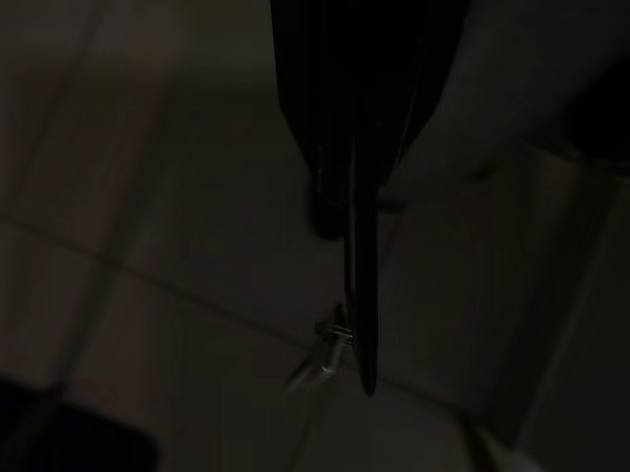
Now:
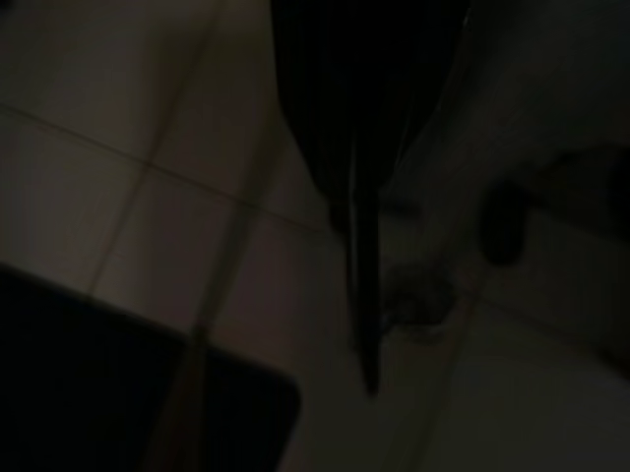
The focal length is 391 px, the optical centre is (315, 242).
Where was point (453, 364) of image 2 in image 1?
[310, 422]
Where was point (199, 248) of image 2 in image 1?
[57, 303]
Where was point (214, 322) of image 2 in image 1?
[71, 376]
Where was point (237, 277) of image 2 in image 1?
[95, 333]
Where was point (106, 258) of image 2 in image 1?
out of view
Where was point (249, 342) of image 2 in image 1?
[107, 397]
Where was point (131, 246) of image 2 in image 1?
out of view
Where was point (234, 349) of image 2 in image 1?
[92, 404]
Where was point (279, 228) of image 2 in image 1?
[138, 285]
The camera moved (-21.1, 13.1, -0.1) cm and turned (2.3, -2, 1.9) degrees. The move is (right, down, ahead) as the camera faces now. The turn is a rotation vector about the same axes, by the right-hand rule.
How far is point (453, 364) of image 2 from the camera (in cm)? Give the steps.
Match in image 1: (310, 422)
Lens distortion: small
Corrected for the turn = (310, 422) rotated by (-2.3, 2, -1.9) degrees = (330, 441)
Shift in x = 330 - 453 = -123 px
Pixels from centre = 330 - 315 = 15 px
Depth = (focal length * move right - pixels from centre * move ahead) / shift = (391 * (-21.1) - 15 * (-0.1)) / (-123) = (-8250.1 - (-1.5)) / (-123) = -8248.6 / (-123) = 67.1 cm
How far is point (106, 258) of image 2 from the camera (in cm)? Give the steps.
Match in image 1: out of view, so can't triangulate
Depth by eye ≈ 65.6 cm
